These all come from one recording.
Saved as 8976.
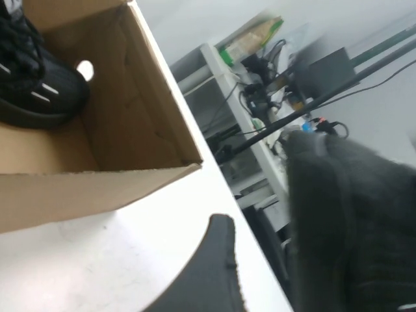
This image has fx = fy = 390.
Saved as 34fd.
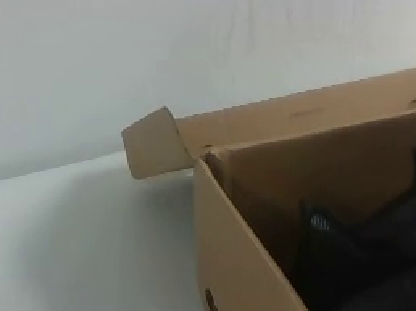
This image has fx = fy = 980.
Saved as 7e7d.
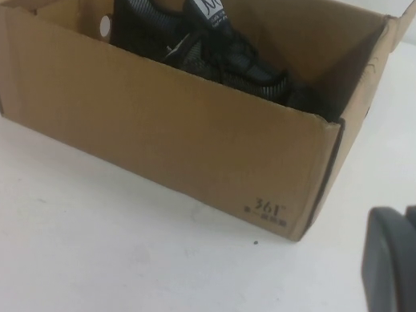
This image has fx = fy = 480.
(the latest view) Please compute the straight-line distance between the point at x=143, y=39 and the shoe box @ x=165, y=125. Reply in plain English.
In the real scene, the point at x=143, y=39 and the shoe box @ x=165, y=125 are separated by 6.3 inches, point to point.
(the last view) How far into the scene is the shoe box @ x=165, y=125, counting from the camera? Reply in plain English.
The depth at the shoe box @ x=165, y=125 is 14.8 inches.
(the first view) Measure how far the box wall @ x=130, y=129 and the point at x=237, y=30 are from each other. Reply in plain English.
In the real scene, the box wall @ x=130, y=129 and the point at x=237, y=30 are separated by 45.1 inches, point to point.
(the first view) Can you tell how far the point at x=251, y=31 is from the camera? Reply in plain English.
The point at x=251, y=31 appears at a camera distance of 61.1 inches.
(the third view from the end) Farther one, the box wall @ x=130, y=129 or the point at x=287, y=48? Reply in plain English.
Between the box wall @ x=130, y=129 and the point at x=287, y=48, the one lying at greater depth is the point at x=287, y=48.
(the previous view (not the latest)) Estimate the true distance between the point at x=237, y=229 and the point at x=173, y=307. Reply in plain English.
The real-world distance between the point at x=237, y=229 and the point at x=173, y=307 is approximately 5.9 inches.
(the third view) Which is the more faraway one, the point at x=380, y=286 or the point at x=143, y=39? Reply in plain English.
Between the point at x=143, y=39 and the point at x=380, y=286, the one that lies farther from the camera is the point at x=143, y=39.
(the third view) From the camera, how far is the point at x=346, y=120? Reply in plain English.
The estimated depth of the point at x=346, y=120 from the camera is 12.3 inches.
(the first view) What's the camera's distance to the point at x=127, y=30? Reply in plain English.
Looking through the camera, the point at x=127, y=30 is about 17.9 inches away.
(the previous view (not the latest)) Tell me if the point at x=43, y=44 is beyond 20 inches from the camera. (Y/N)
Y
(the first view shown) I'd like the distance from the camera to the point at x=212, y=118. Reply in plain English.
From the look of it, the point at x=212, y=118 is 74.5 inches from the camera.
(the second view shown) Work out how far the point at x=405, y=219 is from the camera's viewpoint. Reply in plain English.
Along the camera's viewing axis, the point at x=405, y=219 is 24.1 inches out.
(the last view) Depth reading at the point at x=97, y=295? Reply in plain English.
Measured from the camera, the point at x=97, y=295 is 13.2 inches away.
